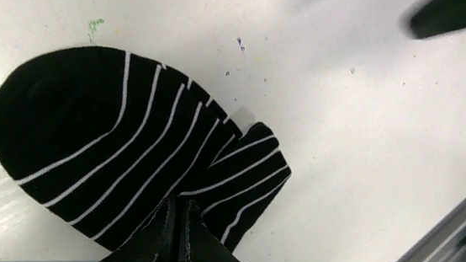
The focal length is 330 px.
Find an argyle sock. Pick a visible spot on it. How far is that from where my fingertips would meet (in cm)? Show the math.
Where the fingertips would meet: pixel (182, 206), depth ≈ 14.9 cm
Argyle sock: pixel (100, 131), depth ≈ 13.7 cm
Ahead = object depth − fingertip depth = 13.7 − 14.9 = -1.2 cm
Right of the fingertips ≈ -3.4 cm
Down from the fingertips ≈ -3.3 cm
Distance = √(ahead² + right² + down²) = √((-1.2)² + (-3.4)² + (-3.3)²) = 4.9 cm
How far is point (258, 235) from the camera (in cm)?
18.0
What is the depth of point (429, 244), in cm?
24.1
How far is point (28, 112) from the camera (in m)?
0.13
